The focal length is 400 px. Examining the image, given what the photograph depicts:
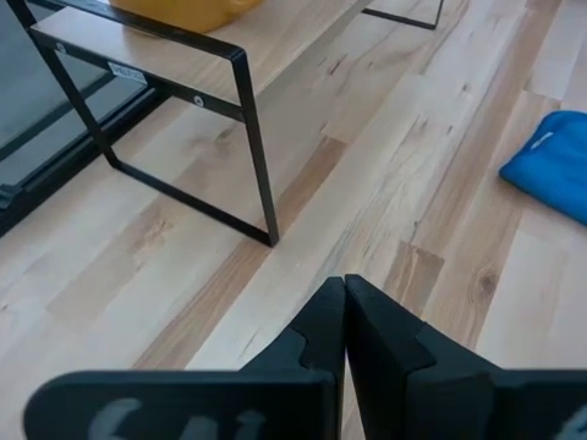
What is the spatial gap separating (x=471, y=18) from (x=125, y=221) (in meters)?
0.53

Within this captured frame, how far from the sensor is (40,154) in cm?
168.0

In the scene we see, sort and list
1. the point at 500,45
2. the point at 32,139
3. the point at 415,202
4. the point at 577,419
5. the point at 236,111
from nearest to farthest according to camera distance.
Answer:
the point at 577,419 → the point at 236,111 → the point at 415,202 → the point at 500,45 → the point at 32,139

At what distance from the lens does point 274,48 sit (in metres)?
0.26

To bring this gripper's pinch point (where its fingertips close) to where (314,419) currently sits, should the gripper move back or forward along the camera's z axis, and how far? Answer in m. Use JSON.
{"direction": "back", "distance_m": 0.073}

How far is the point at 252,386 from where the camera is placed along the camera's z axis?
3.5 cm

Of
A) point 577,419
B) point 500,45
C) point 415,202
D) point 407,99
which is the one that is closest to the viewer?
point 577,419

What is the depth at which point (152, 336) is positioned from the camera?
0.31 metres

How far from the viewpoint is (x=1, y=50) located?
2181mm

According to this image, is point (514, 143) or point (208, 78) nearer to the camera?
point (208, 78)

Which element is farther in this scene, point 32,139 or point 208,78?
point 32,139

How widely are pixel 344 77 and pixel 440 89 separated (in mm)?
116

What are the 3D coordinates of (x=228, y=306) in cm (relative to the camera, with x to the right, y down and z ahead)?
(-5.2, 6.9, 31.8)

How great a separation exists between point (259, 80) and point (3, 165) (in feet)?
6.06

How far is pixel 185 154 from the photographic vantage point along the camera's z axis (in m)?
0.42

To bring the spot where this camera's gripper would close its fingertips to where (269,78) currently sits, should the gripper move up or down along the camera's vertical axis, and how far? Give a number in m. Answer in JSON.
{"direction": "up", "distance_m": 0.106}

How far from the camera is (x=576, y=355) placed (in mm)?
277

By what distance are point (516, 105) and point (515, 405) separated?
487 mm

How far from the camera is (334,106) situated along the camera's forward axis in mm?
454

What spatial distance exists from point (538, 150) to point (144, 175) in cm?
38.7

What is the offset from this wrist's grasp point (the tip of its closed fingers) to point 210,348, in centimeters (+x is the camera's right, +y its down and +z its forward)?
(-7.5, 7.7, 18.9)

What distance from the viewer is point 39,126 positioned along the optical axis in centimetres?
179.0

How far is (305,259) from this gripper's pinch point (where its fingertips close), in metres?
0.23

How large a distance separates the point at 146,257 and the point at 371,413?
30.8 centimetres

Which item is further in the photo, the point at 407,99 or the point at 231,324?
the point at 407,99

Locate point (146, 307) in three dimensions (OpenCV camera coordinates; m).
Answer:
(-0.119, 0.071, 0.322)

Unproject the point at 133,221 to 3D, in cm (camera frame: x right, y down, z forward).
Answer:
(-14.9, 0.2, 37.4)
